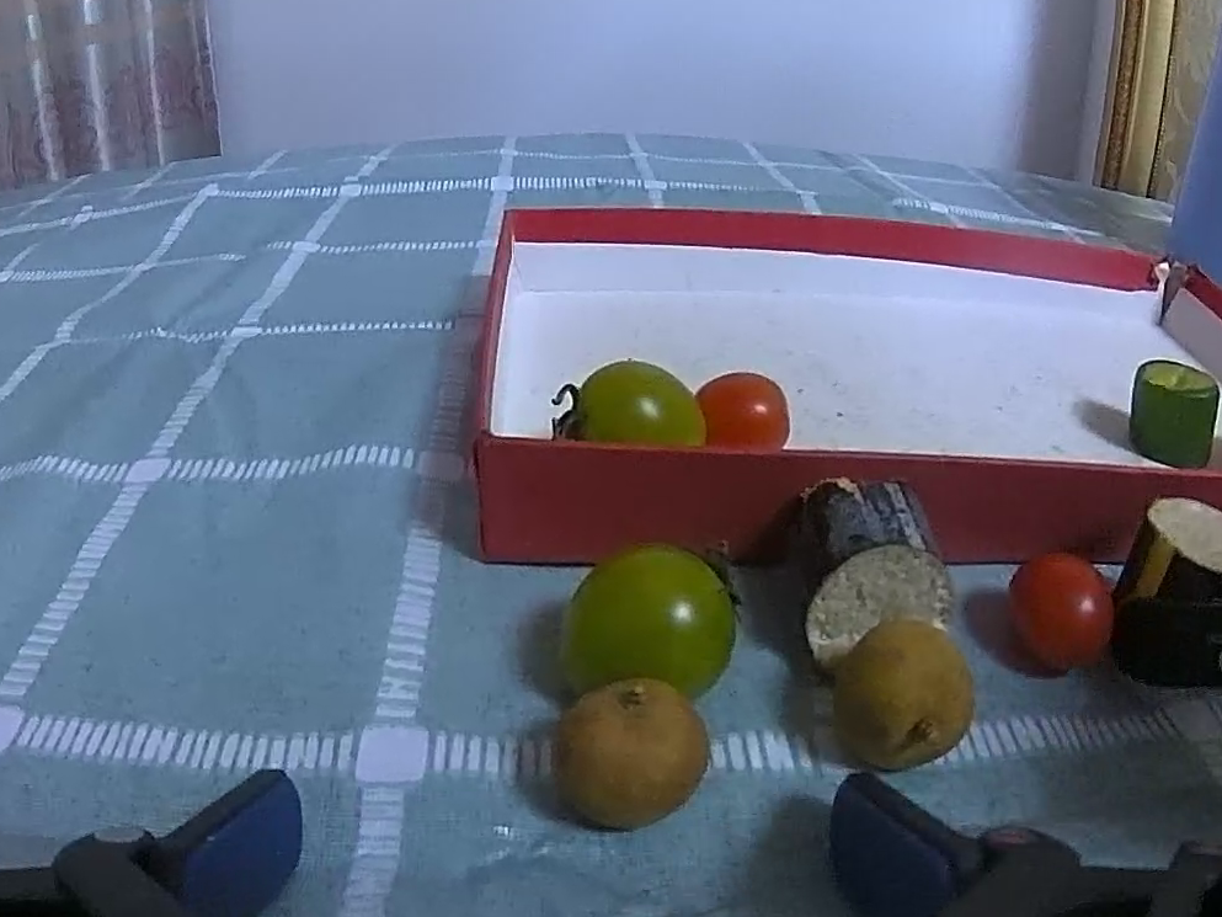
Would a person carrying the red tomato at [1063, 611] over to the brown fruit at [629, 755] have to move it toward the right or the left side of the photo?
Options: left | right
Answer: left
Looking from the red tomato at [1063, 611] in the image, is the brown fruit at [629, 755] up or down?
Options: down | up
Answer: down
Is the width of the brown fruit at [629, 755] under 1 centimeter?
Options: Yes | No
Answer: No
